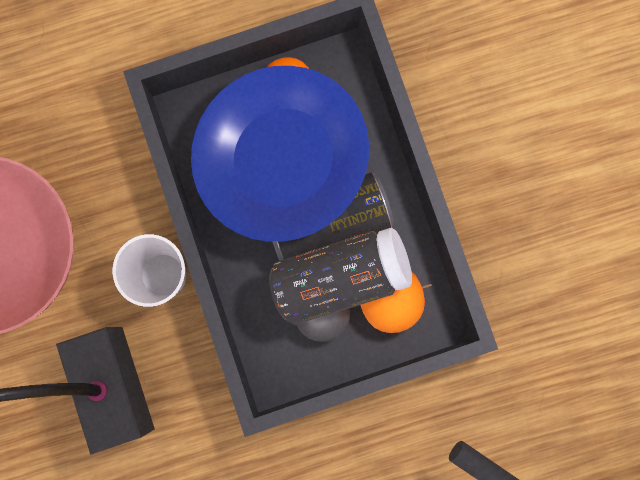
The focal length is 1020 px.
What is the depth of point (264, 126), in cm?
102.2
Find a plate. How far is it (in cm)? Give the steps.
Pixel: (280, 153)
Opposite edges: (191, 153), (368, 153)
Span in the image = 368 - 191 = 177 px
Physical span ≈ 17.7 cm
Depth = focal length × physical span / span in the image = 1020 × 17.7 / 177 = 102.0 cm
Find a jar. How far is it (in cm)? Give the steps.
Pixel: (340, 276)
Opposite edges: (273, 298), (406, 254)
Span in the image = √((406 - 273)² + (298 - 254)²) = 140 px
Physical span ≈ 13.3 cm
Depth = focal length × physical span / span in the image = 1020 × 13.3 / 140 = 96.9 cm
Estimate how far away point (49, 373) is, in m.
1.060
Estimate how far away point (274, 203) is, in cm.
100.6
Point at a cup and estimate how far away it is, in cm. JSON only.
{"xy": [149, 270], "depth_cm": 106.6}
